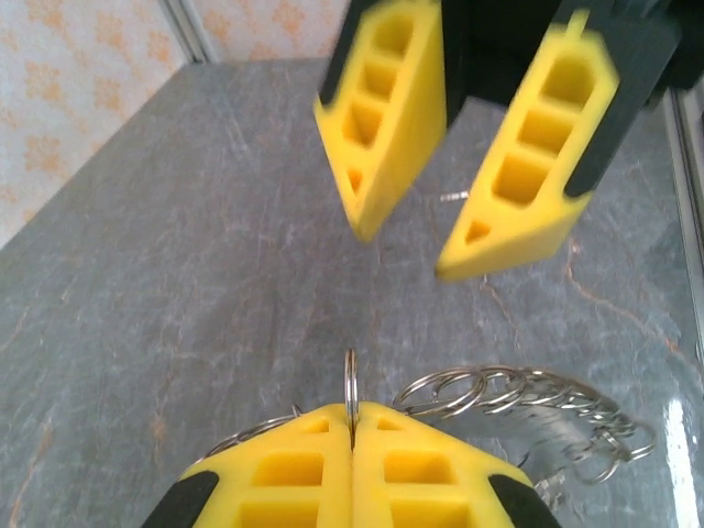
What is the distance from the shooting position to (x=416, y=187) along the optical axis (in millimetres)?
437

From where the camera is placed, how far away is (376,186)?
4.67 inches

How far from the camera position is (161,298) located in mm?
415

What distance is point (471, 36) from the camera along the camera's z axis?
0.461 feet

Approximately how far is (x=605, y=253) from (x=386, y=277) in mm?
176

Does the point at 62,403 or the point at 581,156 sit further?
the point at 62,403

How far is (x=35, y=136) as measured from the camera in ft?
1.858

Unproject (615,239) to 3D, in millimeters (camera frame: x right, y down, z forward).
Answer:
(219, -21, 350)

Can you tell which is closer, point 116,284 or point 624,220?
point 624,220

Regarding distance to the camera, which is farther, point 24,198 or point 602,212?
point 24,198

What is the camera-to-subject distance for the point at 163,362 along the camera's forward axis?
1.208ft

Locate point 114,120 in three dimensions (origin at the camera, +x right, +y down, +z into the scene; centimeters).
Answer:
(-35.8, -22.4, 66.4)

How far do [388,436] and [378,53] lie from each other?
9.6 cm

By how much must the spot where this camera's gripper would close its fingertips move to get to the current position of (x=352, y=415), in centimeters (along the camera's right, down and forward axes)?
(0.0, -0.6, -1.1)

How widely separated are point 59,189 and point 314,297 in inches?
17.19

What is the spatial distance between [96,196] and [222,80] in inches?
10.70

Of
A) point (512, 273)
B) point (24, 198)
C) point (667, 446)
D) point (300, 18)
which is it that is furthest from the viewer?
point (300, 18)

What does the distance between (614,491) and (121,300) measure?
16.83 inches

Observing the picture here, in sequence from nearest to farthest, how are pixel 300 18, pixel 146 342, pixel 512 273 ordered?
pixel 512 273, pixel 146 342, pixel 300 18

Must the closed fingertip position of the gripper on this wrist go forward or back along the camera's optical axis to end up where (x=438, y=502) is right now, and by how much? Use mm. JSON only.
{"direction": "back", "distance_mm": 35}

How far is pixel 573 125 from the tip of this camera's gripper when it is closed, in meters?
0.082

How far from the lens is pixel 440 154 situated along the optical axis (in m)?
0.459

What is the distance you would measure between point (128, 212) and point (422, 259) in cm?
35.9

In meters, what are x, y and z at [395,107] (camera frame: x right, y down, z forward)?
(0.013, -0.041, 0.112)

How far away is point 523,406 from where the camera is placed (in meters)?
0.274

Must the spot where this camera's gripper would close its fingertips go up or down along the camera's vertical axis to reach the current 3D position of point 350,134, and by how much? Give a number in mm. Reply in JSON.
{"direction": "up", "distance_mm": 71}

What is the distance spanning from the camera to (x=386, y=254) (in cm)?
39.1
